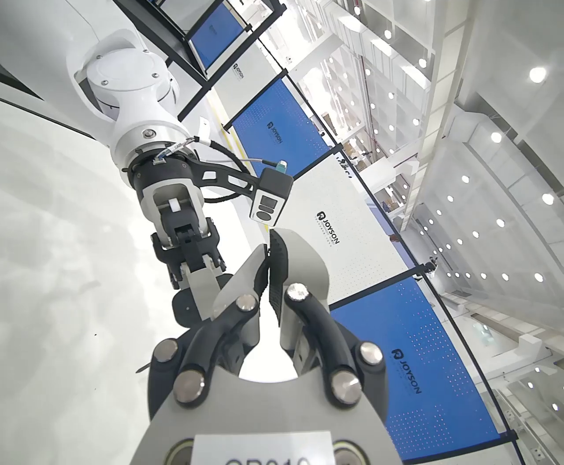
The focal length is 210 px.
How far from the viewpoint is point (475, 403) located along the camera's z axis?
1195mm

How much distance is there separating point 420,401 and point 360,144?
214.98 inches

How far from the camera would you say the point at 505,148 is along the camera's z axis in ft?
9.285

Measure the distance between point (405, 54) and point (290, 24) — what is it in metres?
2.216

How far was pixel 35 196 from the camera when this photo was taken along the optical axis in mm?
266

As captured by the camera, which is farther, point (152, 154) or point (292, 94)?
point (292, 94)

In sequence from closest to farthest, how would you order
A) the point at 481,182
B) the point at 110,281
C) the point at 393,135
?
the point at 110,281, the point at 481,182, the point at 393,135

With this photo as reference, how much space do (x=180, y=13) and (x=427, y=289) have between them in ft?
11.009

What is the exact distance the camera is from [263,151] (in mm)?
2031

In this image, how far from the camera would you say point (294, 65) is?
4391 mm

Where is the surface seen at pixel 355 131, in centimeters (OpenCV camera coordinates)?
(204.4, -229.4, 542.8)

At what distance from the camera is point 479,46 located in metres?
2.506

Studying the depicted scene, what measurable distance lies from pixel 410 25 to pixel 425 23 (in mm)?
312

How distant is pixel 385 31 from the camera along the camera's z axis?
11.466ft

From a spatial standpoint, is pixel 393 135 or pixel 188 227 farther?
pixel 393 135

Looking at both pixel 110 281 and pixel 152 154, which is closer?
pixel 152 154

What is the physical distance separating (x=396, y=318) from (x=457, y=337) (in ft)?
1.166

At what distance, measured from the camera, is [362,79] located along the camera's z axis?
4608 mm

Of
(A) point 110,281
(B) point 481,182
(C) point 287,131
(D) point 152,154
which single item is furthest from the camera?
(B) point 481,182

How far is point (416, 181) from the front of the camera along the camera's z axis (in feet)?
15.528

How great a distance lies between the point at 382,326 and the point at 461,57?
3.734m

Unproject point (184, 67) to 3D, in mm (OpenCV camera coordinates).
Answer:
(-265, -451, 618)

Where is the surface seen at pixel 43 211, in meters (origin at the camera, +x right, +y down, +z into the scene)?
(-0.305, -0.013, 0.269)
